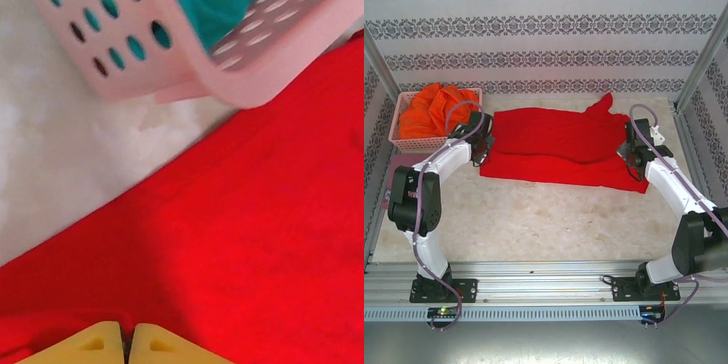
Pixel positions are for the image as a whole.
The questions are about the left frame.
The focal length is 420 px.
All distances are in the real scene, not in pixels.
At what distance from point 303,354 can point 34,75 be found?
215 millimetres

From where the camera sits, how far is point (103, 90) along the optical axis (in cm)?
16.5

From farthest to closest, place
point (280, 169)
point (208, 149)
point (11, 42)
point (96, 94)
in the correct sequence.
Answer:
1. point (280, 169)
2. point (208, 149)
3. point (96, 94)
4. point (11, 42)

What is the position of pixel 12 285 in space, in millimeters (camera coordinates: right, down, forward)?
(-68, 42, 157)

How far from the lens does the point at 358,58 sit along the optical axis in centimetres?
25.6

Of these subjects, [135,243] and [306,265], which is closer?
[135,243]

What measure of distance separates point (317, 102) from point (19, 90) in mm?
168

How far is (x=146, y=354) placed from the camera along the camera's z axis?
0.076m

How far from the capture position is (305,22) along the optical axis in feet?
0.417

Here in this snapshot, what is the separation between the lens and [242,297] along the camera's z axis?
0.225 meters

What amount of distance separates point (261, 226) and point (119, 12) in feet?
0.478

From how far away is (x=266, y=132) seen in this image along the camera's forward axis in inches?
9.08

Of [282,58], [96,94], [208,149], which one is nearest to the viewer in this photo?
[282,58]

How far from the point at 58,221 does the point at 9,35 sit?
7.7cm

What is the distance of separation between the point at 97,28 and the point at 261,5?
6.7 centimetres

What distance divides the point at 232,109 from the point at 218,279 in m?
0.087

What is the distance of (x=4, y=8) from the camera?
0.155 meters

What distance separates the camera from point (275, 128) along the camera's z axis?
234 mm

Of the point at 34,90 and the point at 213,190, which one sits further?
the point at 213,190

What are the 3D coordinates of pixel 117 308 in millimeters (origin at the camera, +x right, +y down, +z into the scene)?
(-30, 58, 186)

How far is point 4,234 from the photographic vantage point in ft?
0.513

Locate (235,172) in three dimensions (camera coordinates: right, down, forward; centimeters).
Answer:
(2.7, -0.5, 21.9)

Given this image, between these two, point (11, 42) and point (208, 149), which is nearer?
point (11, 42)
